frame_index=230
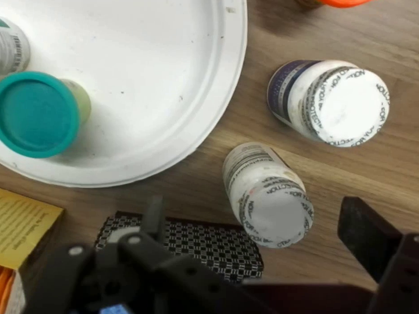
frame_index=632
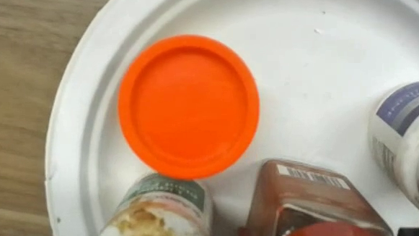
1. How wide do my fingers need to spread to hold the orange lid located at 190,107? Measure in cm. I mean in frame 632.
5.1 centimetres
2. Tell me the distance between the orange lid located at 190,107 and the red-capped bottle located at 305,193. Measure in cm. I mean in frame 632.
5.1 centimetres
